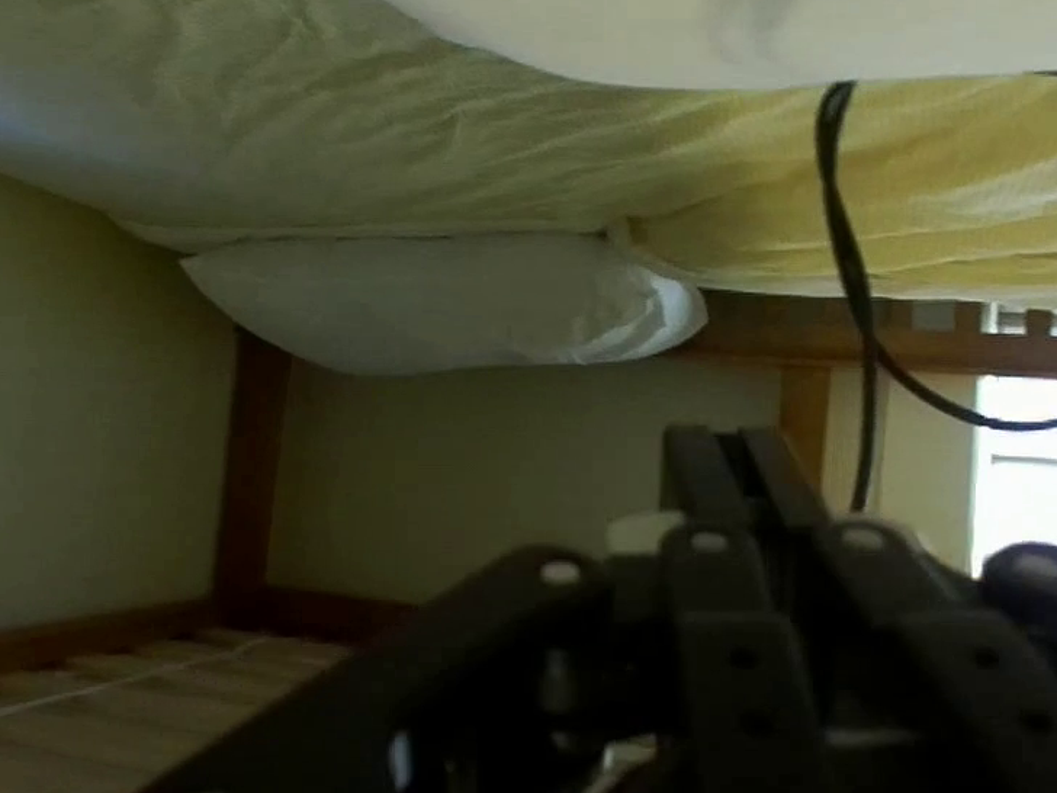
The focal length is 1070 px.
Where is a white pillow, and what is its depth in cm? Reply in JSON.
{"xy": [382, 307], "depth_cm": 138.8}
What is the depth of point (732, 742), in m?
0.087
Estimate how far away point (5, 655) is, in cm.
132.6
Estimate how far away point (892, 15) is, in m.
0.233
